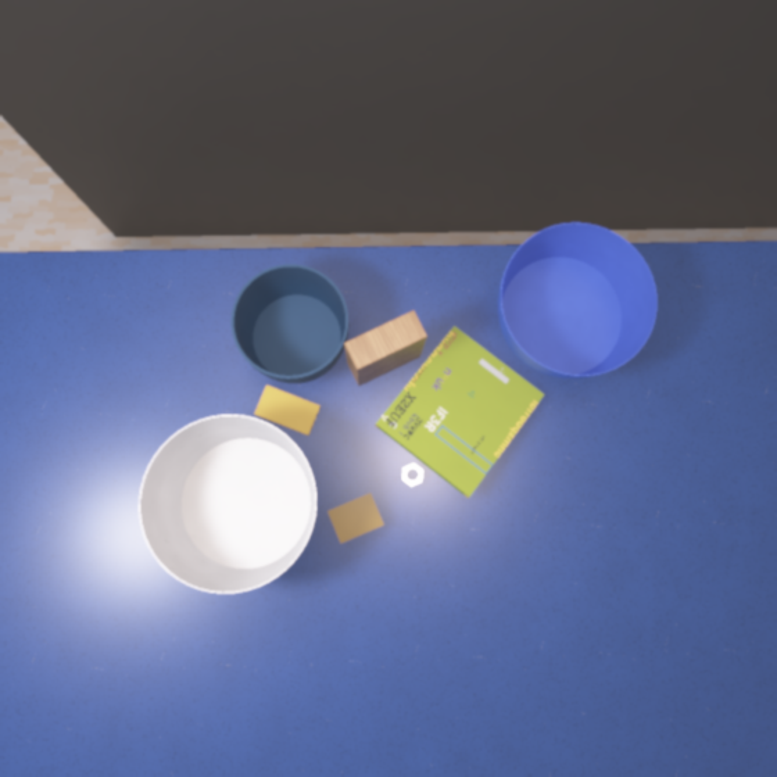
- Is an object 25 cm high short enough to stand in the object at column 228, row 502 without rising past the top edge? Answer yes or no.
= No.
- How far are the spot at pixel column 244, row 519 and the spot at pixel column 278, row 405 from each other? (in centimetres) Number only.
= 15
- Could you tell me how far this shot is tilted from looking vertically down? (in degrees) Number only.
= 9
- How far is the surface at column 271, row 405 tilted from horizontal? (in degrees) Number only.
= 0
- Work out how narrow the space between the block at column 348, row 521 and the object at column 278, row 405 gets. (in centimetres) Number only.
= 10
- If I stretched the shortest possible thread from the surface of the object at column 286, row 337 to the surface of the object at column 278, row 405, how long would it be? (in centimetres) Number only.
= 1
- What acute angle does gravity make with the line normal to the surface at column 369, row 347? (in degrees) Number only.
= 0
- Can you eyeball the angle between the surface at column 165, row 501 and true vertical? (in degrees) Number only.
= 7
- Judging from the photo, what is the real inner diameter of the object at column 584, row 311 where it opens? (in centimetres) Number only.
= 19
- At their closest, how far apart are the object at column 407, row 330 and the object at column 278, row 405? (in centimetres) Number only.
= 6
